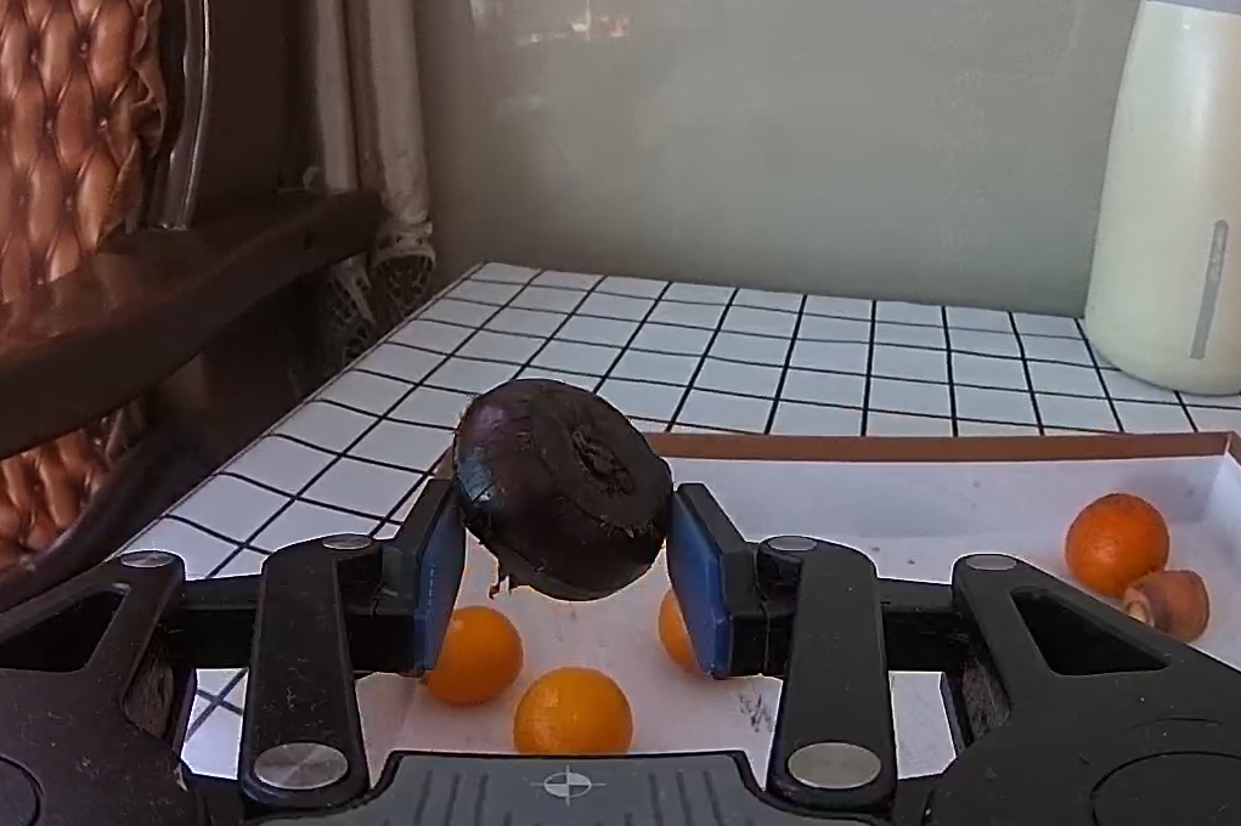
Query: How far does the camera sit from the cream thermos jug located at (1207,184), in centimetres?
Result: About 40.0 centimetres.
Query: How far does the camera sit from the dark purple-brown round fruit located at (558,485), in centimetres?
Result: About 13.9 centimetres.
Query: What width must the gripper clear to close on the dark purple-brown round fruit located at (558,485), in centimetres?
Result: About 3.9 centimetres.
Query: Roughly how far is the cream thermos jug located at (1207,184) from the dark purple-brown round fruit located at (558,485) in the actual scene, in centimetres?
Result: About 43.9 centimetres.
